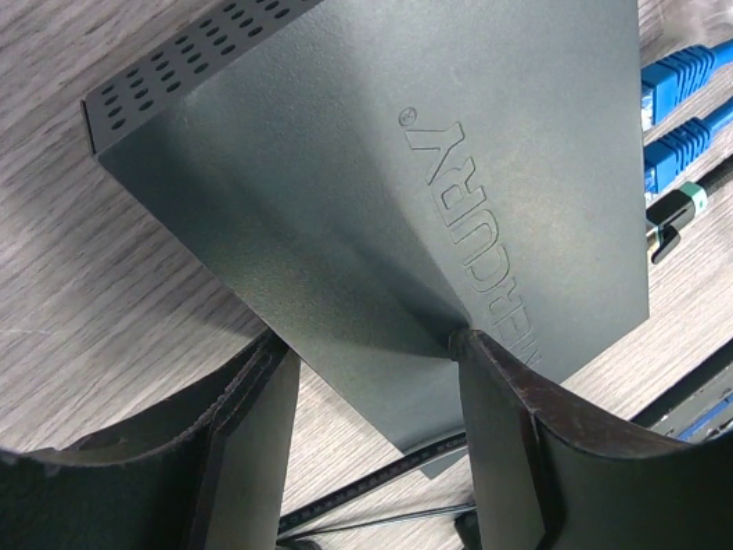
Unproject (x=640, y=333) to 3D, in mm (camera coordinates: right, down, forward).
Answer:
(134, 29, 261)

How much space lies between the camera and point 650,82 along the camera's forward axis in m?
0.135

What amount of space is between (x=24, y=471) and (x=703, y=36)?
19.0cm

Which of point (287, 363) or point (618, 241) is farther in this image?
point (618, 241)

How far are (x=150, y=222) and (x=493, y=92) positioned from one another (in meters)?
0.075

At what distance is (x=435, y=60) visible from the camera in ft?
0.314

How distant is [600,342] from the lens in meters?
0.184

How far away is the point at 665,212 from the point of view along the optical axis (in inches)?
6.84

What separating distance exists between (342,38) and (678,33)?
0.117 metres

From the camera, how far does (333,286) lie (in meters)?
0.117

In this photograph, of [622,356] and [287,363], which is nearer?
[287,363]

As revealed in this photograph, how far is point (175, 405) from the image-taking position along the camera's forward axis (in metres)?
0.089

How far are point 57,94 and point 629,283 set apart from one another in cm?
15.9

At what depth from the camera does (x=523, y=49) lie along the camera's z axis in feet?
0.333

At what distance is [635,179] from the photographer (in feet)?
0.457

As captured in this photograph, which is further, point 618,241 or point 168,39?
point 618,241

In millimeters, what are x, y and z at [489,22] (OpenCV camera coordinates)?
(22, -45, 95)
